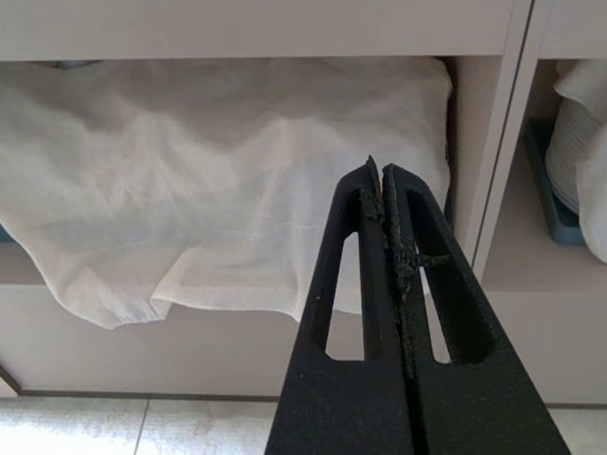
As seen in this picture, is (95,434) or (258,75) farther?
(95,434)

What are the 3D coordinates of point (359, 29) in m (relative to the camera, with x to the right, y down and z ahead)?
(0.051, -0.178, 0.517)

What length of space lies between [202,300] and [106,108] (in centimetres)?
30.1

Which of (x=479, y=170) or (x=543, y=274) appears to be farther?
(x=543, y=274)

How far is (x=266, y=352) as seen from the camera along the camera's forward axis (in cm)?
99.2

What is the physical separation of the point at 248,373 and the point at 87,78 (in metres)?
0.560

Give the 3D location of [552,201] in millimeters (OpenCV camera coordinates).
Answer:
(382, -41, 871)

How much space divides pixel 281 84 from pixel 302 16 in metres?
0.288

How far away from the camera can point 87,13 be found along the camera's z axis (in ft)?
1.725

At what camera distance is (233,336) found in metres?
0.955

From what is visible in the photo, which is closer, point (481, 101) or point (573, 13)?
point (573, 13)

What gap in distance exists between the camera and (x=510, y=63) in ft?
1.755

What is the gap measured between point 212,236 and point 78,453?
573 millimetres

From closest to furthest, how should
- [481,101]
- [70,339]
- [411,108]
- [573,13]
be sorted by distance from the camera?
1. [573,13]
2. [481,101]
3. [411,108]
4. [70,339]

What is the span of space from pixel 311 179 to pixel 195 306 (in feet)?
0.832

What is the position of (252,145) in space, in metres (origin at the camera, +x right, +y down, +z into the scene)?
(-0.066, -0.108, 0.766)

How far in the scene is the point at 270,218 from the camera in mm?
804

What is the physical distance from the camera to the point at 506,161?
62.6cm

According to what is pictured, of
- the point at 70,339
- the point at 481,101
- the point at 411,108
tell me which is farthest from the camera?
the point at 70,339

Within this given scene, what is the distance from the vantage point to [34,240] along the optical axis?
0.860m

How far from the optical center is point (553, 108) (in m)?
0.919

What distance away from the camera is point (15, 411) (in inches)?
46.43

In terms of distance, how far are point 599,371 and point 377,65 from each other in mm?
639
